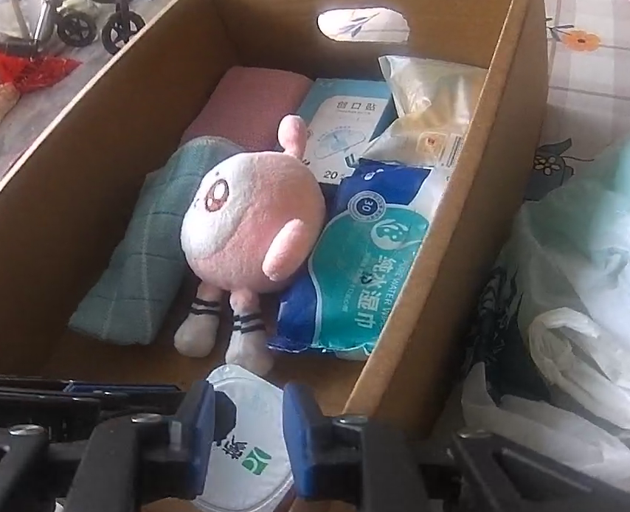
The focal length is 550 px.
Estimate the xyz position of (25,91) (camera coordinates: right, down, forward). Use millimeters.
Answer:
(-1302, -767, 2202)

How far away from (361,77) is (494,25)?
141 mm

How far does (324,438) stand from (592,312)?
15.7 cm

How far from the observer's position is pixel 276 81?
48.7cm

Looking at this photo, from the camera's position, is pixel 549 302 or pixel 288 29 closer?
pixel 549 302

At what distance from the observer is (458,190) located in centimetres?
22.8

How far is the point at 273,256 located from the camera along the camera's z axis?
0.30 metres

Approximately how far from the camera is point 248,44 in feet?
1.69

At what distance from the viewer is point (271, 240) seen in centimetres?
31.0

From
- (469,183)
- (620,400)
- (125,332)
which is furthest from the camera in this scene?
(125,332)

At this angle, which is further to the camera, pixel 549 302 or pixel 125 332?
pixel 125 332

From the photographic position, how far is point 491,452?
0.08 metres

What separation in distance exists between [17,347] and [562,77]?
1.645 ft

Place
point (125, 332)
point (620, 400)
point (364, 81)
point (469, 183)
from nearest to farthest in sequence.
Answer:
point (620, 400) < point (469, 183) < point (125, 332) < point (364, 81)

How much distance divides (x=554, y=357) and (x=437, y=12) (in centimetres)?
30.1

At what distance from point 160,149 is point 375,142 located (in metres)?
0.20

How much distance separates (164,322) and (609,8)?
1.772 feet

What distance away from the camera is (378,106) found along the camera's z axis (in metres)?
0.44

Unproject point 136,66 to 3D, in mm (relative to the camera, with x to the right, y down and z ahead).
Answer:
(-149, -164, 435)

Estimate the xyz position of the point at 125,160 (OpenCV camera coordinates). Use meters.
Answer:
(-0.157, -0.081, 0.438)

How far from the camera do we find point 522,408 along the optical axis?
0.20 metres

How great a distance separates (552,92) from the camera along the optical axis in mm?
437

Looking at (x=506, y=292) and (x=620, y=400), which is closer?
(x=620, y=400)
